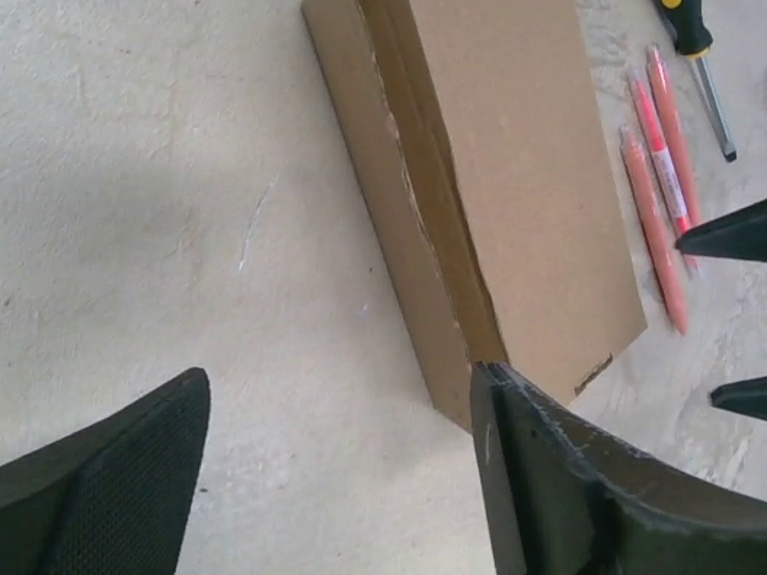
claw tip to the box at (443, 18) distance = 122 mm.
